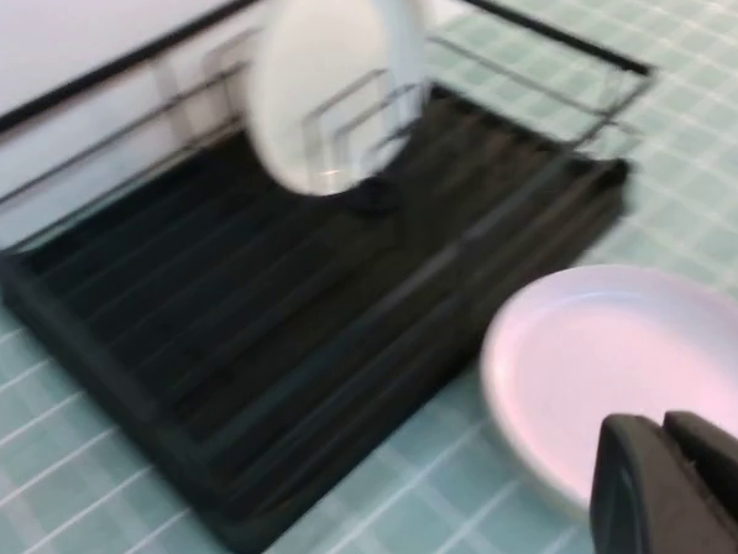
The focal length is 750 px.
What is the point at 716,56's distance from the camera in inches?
29.80

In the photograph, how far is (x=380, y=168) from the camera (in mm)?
632

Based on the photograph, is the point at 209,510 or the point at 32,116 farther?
the point at 32,116

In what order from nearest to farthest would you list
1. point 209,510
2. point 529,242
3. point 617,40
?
point 209,510
point 529,242
point 617,40

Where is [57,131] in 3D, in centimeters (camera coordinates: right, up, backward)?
(-24.0, 11.2, -58.5)

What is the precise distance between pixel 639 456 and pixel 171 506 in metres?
0.429

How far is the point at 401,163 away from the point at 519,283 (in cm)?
17.9

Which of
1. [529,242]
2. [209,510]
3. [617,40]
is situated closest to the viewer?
[209,510]

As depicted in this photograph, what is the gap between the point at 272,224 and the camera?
602 millimetres

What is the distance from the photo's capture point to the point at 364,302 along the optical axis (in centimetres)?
54.3

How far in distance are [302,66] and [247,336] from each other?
0.196 metres

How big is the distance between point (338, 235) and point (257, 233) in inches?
2.53

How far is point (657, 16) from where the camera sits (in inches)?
32.03

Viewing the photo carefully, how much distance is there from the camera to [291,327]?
53.1cm

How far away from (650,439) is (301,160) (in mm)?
490

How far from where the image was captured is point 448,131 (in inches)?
26.66

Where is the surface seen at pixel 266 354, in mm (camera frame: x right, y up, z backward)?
(-70, -53, -515)

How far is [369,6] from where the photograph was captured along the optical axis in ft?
1.825

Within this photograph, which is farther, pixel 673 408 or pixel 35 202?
pixel 35 202

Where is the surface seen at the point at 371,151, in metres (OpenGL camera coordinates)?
(0.002, 0.103, -0.617)

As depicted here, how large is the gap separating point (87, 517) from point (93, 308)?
0.152m

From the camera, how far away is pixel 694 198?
61.6 centimetres

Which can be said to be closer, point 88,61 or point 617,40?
point 88,61
